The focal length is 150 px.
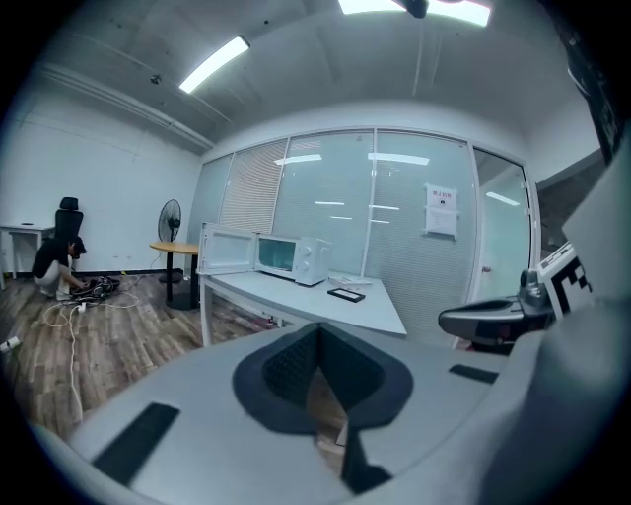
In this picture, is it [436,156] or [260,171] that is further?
[260,171]

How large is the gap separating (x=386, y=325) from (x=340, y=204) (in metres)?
1.257

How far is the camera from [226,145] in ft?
7.039

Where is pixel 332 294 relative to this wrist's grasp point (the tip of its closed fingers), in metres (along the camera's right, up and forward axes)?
(0.066, -0.146, 0.566)

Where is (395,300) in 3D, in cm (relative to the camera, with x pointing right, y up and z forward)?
(72.8, -44.9, 124.2)

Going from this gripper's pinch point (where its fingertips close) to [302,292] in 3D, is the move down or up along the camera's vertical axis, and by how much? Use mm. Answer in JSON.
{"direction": "down", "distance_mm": 130}

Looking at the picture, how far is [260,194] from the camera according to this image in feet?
5.925

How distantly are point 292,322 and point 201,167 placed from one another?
12.120ft

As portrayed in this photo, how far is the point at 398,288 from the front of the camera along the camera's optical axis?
4.072 feet

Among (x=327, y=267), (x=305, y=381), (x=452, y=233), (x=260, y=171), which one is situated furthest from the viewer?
(x=260, y=171)

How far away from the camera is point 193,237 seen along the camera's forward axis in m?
2.371

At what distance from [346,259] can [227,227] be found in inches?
41.59

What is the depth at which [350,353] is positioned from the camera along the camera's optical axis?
7.4 cm

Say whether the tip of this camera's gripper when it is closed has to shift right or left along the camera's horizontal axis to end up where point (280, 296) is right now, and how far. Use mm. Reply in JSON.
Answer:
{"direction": "left", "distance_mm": 151}

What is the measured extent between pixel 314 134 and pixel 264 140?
0.785 meters

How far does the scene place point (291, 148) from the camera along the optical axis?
5.535ft

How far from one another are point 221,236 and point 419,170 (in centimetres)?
174.4

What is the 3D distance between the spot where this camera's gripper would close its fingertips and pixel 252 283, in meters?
0.643

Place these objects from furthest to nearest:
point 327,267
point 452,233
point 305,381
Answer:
point 452,233 → point 327,267 → point 305,381

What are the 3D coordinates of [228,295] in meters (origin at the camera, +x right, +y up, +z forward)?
(-0.412, -0.203, 0.618)

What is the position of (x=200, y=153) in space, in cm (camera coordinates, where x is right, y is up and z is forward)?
(-252.6, 214.3, 238.6)

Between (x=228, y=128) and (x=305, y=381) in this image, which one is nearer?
(x=305, y=381)

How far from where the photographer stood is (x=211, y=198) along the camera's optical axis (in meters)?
2.202

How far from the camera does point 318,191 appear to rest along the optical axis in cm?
152.9

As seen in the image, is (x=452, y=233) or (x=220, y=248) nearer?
(x=220, y=248)

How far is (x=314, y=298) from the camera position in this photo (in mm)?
601

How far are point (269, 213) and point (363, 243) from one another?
1.146m
